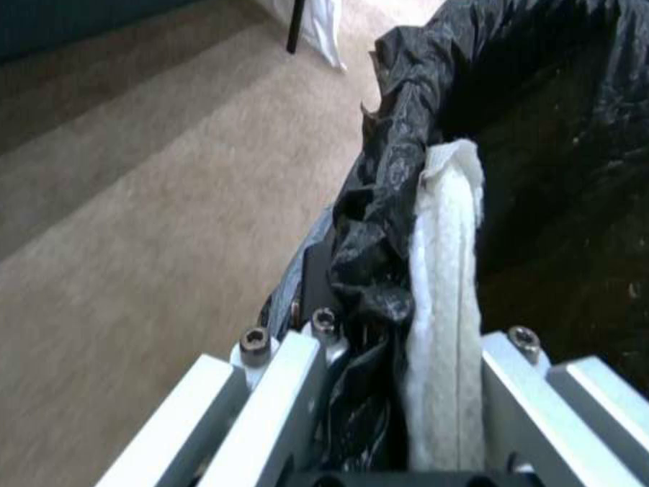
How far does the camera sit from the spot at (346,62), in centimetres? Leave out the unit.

99.1

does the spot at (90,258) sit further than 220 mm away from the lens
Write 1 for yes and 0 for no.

1

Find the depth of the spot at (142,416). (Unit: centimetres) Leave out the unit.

38.4

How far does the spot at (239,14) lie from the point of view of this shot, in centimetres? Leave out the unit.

93.4

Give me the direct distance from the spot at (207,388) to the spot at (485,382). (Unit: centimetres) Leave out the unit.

6.4

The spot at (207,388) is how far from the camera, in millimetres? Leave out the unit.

78

